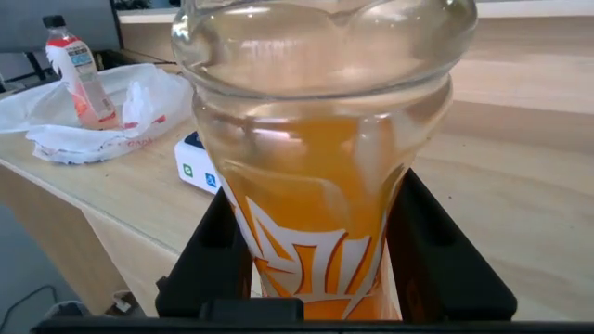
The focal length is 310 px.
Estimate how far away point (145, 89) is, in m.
0.534
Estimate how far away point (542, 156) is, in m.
0.411
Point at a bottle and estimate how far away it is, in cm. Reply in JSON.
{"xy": [69, 54], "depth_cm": 53.9}
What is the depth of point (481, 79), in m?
0.525
